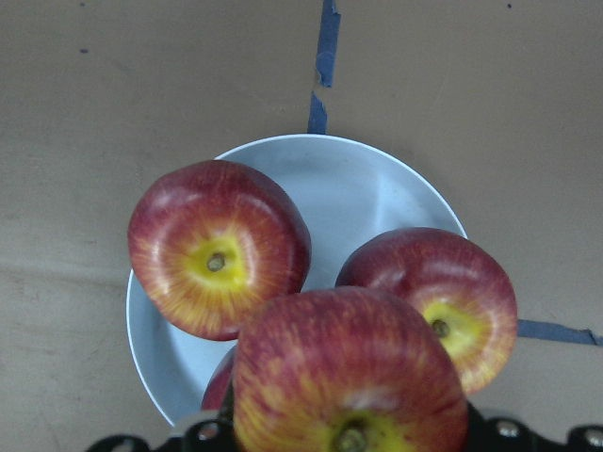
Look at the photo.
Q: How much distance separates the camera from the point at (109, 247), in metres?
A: That's 0.236 metres.
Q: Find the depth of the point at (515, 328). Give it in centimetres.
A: About 18.0 centimetres from the camera.
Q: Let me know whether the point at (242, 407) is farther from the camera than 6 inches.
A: no
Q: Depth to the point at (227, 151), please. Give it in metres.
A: 0.232 metres.
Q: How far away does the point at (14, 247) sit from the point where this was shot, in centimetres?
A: It's about 23.5 centimetres away.
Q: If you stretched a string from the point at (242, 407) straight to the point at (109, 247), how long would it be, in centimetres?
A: Close to 15.6 centimetres.
